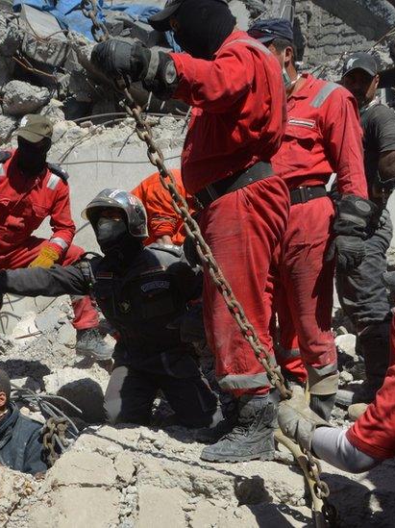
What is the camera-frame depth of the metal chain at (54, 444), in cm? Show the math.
Opposite edges: (52, 417), (51, 466)
Real size parallel to the image plane ≈ 26.7 cm
Apparent size = √((52 - 51)² + (466 - 417)²) = 49 px
Focal length ≈ 820 px
Distance from the camera = focal length · real size / apparent size = 820 · 26.7 / 49 = 446.8 cm
